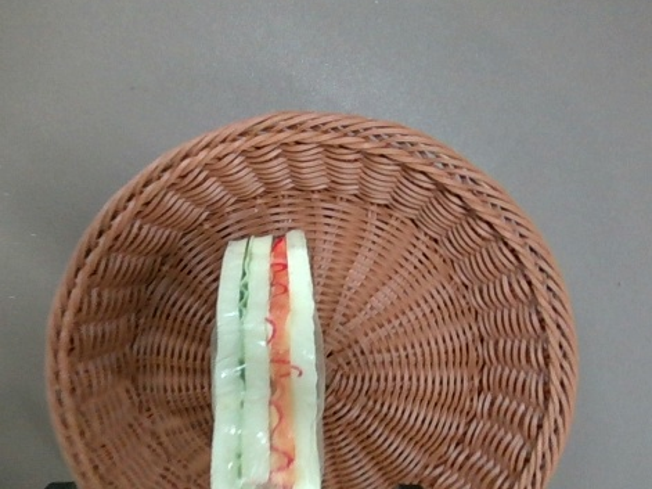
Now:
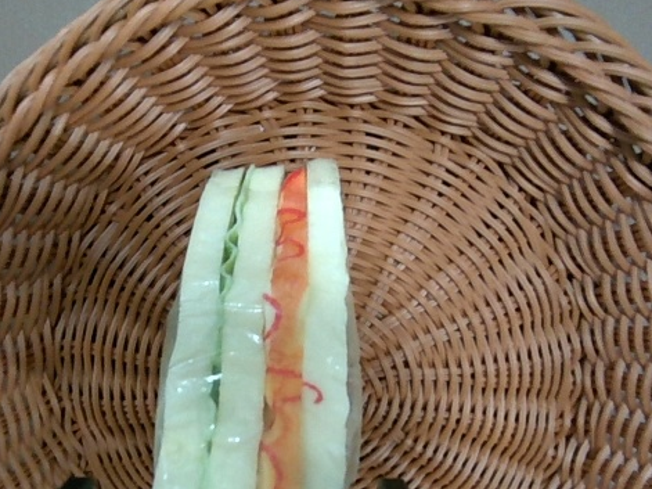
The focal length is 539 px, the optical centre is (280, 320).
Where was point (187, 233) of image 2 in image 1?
[215, 281]
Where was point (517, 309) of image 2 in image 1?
[431, 311]
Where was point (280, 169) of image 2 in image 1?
[270, 237]
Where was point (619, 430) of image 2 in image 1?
[505, 383]
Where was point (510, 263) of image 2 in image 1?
[423, 281]
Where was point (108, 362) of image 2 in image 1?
[169, 367]
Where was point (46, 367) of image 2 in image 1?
[128, 374]
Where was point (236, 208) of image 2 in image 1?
[244, 266]
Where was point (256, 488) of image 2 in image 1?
[269, 422]
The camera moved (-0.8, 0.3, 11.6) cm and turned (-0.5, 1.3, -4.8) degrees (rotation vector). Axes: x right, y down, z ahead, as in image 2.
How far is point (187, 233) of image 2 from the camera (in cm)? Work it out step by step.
In image 1: (215, 281)
Lens distortion: small
Corrected for the turn = (215, 281) rotated by (0.5, -1.3, 4.8) degrees = (206, 270)
Parallax in y = 270 - 233 = 37 px
Pixels from centre = 270 - 320 = -50 px
Depth = (focal length * move down - pixels from centre * move ahead) / parallax = (539 * 0.3 - (-50) * 11.6) / 37 = (161.7 - (-580)) / 37 = 741.7 / 37 = 20.0 cm
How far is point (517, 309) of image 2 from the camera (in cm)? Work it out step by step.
In image 1: (431, 311)
Lens distortion: small
Corrected for the turn = (431, 311) rotated by (0.5, -1.3, 4.8) degrees = (418, 318)
Parallax in x = 418 - 517 = -99 px
Pixels from centre = 418 - 280 = 138 px
Depth = (focal length * move right - pixels from centre * move ahead) / parallax = (539 * (-0.8) - 138 * 11.6) / (-99) = (-431.2 - 1600.8) / (-99) = -2032 / (-99) = 20.5 cm
